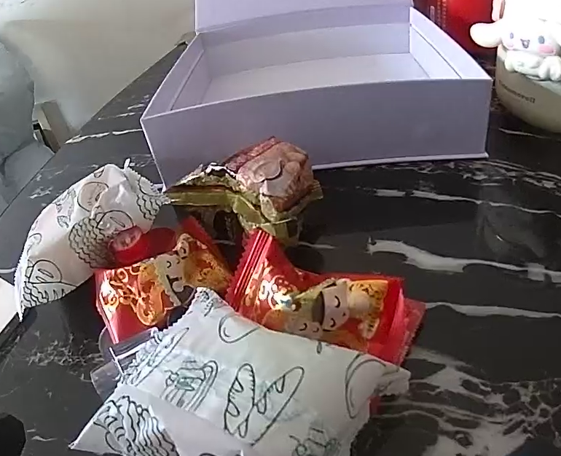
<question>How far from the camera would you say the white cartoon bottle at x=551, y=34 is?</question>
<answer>24 centimeters.</answer>
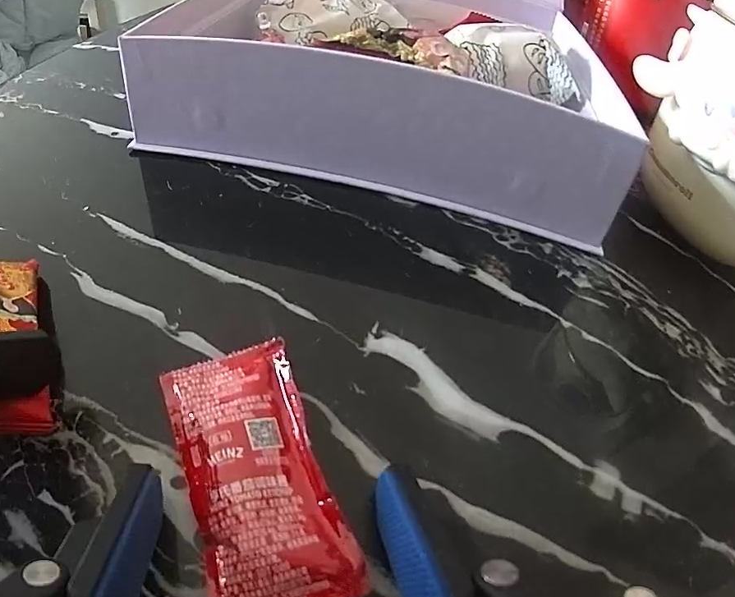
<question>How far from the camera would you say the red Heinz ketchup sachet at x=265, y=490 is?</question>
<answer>12 centimeters.</answer>
